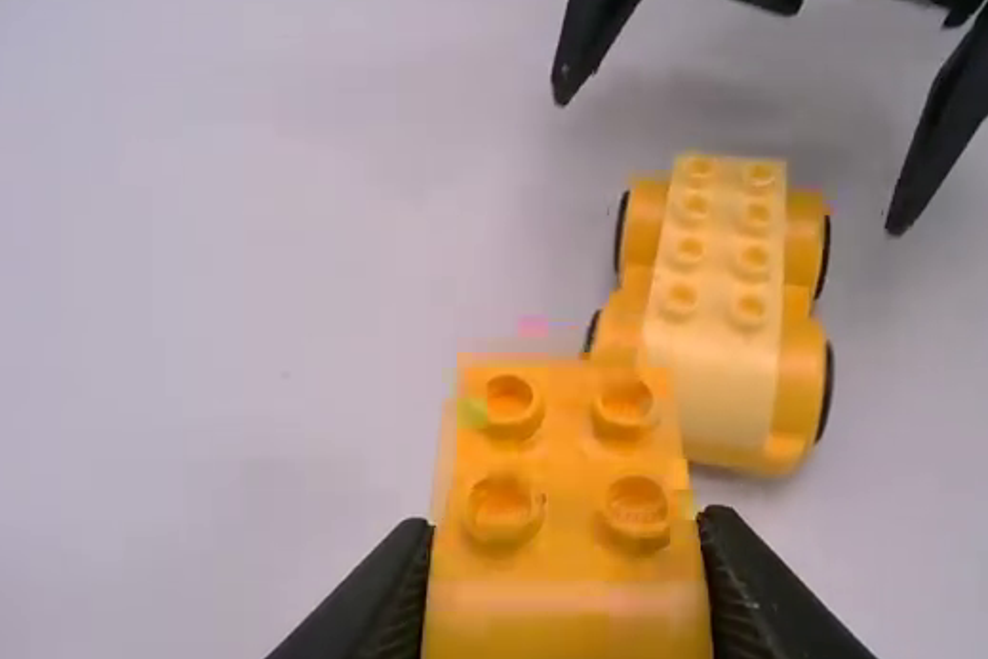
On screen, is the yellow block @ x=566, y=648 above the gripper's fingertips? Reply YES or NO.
NO
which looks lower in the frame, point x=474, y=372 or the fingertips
the fingertips
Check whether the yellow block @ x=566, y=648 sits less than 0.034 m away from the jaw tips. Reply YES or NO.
YES
